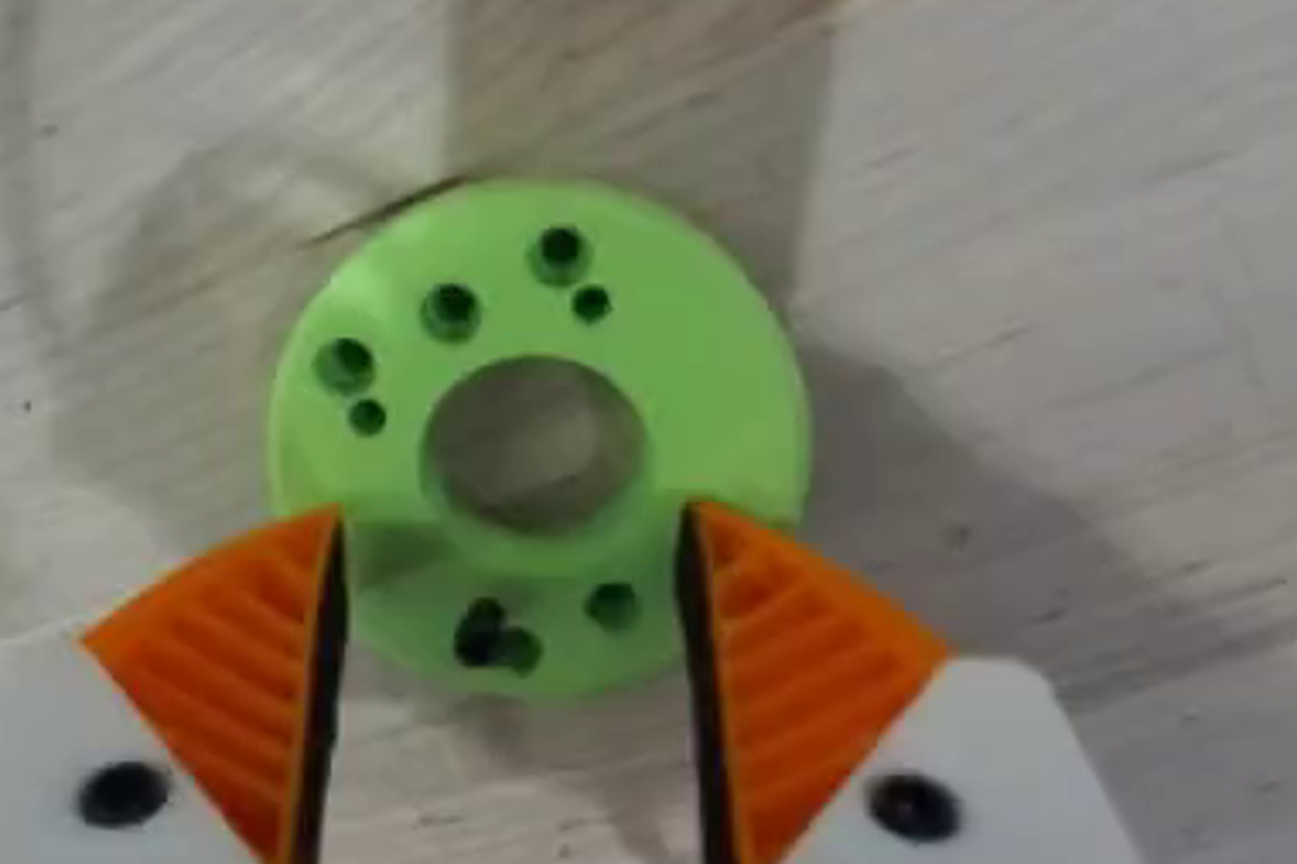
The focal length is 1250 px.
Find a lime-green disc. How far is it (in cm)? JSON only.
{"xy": [523, 268], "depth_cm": 18.9}
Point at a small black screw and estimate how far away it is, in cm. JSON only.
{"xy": [131, 790], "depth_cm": 12.5}
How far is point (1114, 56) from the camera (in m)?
0.192
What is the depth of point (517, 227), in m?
0.187
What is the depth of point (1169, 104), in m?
0.194
